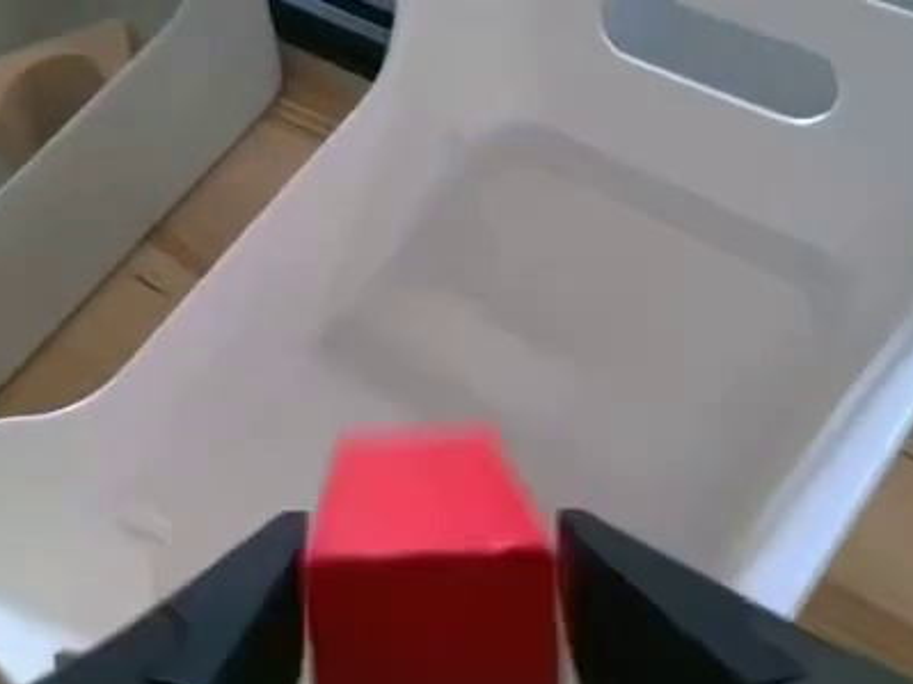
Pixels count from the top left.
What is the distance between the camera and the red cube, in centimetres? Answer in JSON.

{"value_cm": 8.4}

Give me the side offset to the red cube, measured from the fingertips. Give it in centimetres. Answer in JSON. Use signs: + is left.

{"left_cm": 0.3}

